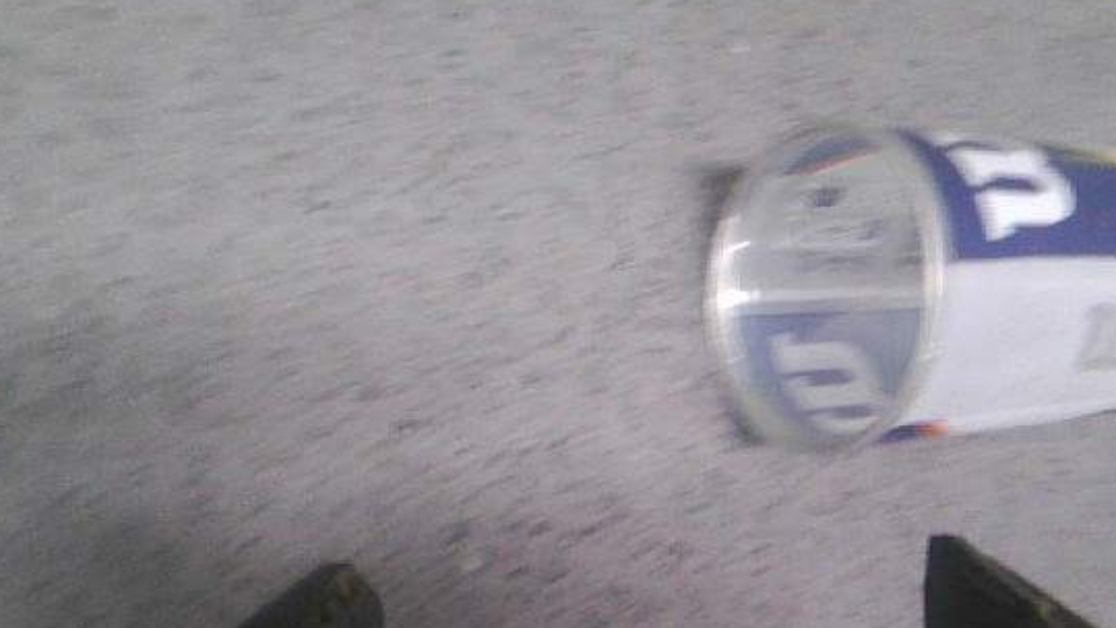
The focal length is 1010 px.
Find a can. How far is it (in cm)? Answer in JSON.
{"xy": [1048, 310], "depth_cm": 22.5}
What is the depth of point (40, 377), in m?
0.184
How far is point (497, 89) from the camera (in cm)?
25.0
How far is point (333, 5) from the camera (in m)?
0.233
